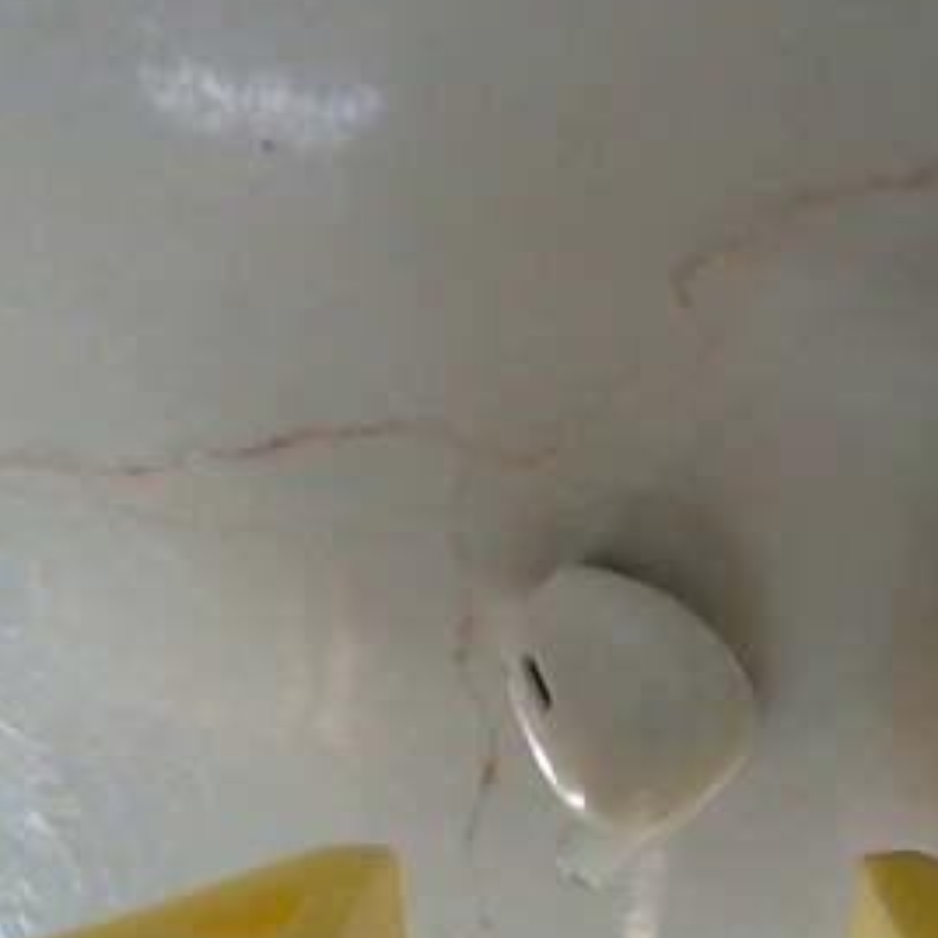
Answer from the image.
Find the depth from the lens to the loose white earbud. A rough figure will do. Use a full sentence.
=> The distance from the camera to the loose white earbud comes out to 9 cm.
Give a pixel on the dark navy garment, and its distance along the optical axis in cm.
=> I don't see the dark navy garment anywhere in the frame.
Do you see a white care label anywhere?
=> No
